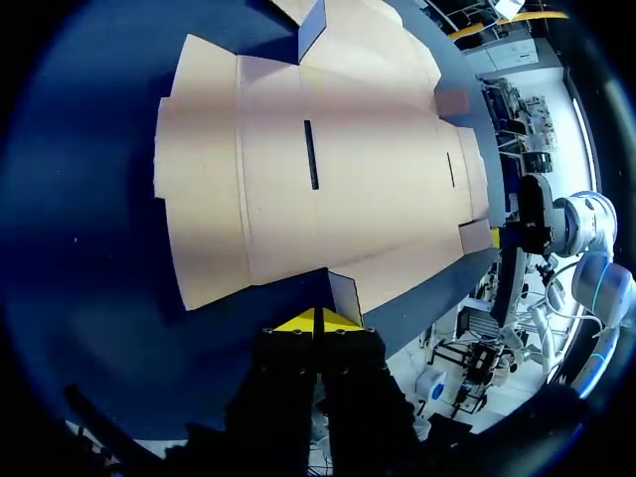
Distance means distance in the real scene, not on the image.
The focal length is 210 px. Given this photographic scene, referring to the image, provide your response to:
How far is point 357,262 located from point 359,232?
2.0 cm

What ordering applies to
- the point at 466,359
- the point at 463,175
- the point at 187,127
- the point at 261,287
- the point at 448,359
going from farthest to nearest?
the point at 448,359, the point at 466,359, the point at 463,175, the point at 261,287, the point at 187,127

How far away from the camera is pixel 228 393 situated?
95mm

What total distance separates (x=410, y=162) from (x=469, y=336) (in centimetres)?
210.5

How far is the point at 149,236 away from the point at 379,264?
145 millimetres

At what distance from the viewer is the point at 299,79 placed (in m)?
0.109

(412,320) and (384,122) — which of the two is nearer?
(384,122)

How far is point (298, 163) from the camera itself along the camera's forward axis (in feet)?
0.370

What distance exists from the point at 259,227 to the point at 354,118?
0.100 m

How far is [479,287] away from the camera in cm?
157.0

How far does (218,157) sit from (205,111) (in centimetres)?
2.8

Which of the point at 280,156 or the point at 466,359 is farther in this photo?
the point at 466,359

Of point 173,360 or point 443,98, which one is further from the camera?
point 443,98

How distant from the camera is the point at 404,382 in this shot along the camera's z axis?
1609 mm

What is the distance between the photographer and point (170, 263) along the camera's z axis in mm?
82

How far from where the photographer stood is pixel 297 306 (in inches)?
4.64

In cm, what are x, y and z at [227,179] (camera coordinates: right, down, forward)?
(-4.5, -2.6, 9.2)

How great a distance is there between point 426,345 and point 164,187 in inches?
88.25

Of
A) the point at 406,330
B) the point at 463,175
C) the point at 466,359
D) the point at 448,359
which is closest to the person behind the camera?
the point at 406,330

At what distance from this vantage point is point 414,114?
0.173 m

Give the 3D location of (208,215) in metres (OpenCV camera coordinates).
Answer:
(-0.052, -0.009, 0.088)

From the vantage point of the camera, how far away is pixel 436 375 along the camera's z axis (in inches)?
64.88

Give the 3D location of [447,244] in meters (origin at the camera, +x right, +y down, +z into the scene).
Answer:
(0.144, 0.013, 0.205)
